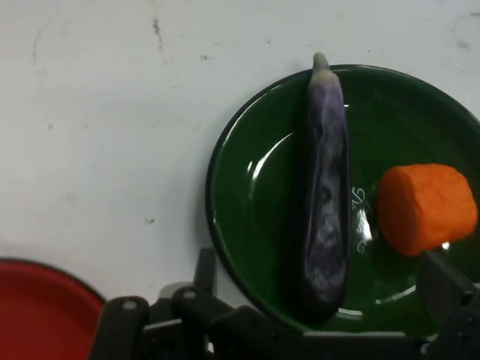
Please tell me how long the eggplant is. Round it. 18 centimeters
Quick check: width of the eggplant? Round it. 3 centimeters
